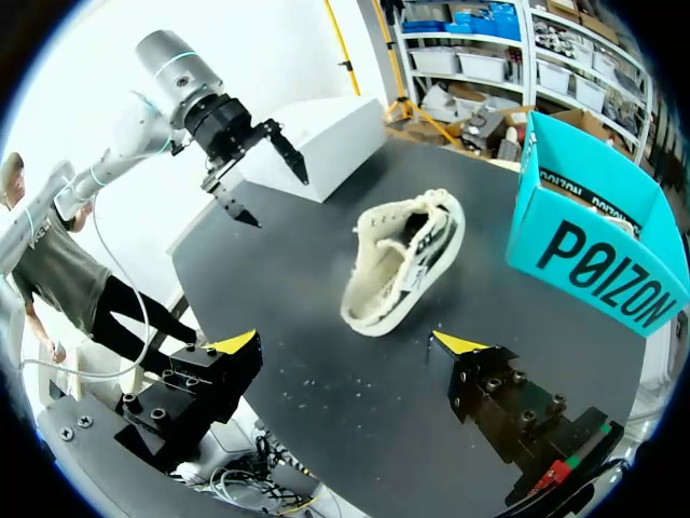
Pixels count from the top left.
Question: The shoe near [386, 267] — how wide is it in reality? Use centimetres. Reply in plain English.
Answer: The span of the shoe near [386, 267] from edge to edge is 12.5 centimeters.

